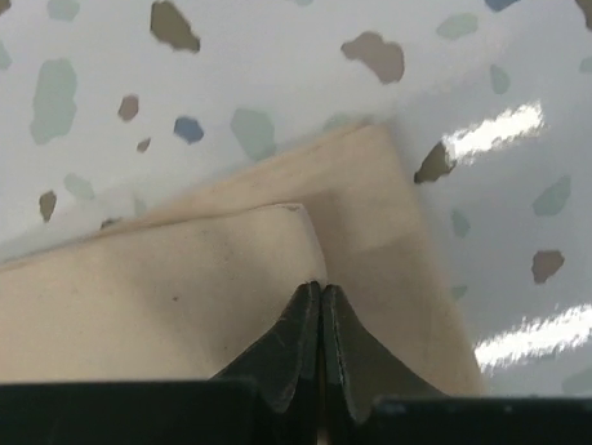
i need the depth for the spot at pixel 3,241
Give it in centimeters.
17.7
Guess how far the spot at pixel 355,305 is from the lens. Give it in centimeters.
15.6
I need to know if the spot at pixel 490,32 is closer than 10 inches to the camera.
yep
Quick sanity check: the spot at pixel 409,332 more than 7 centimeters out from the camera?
yep
